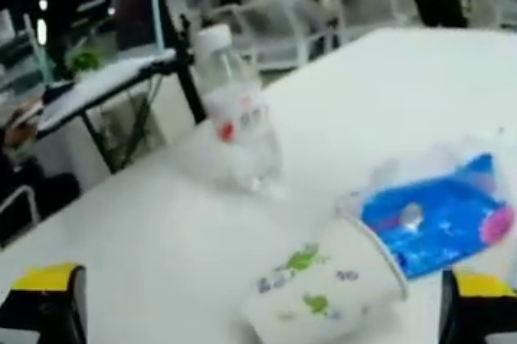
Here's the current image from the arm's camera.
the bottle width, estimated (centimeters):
6
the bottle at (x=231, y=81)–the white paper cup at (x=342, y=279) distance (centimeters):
20
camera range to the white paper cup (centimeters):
14
